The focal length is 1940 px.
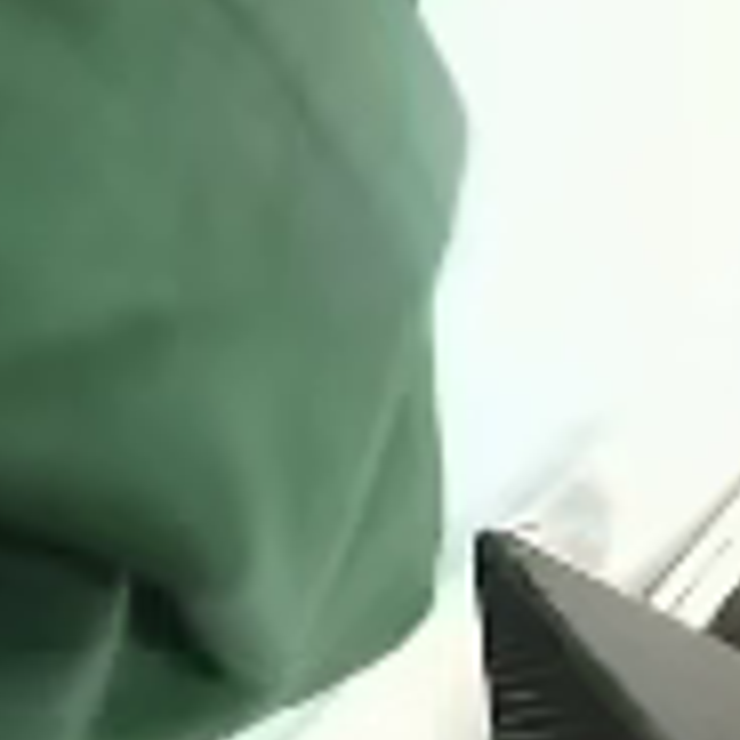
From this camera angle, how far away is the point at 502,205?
19.47 inches

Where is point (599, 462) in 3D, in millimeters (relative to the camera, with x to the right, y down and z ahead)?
(63, 26, 551)

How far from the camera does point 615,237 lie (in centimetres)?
54.9

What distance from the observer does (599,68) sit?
1.757ft

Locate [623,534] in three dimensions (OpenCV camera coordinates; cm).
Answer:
(7.1, 4.7, 56.7)

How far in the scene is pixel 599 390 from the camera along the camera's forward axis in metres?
0.548

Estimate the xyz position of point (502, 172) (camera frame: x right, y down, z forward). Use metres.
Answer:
(0.033, -0.050, 0.494)

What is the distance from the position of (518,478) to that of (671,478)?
0.096 m

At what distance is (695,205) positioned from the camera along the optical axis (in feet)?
1.946

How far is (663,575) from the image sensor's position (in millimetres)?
594

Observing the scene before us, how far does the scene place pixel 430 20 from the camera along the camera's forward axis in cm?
45.8

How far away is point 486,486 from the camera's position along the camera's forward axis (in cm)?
49.8

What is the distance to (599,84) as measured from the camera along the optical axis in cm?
53.6
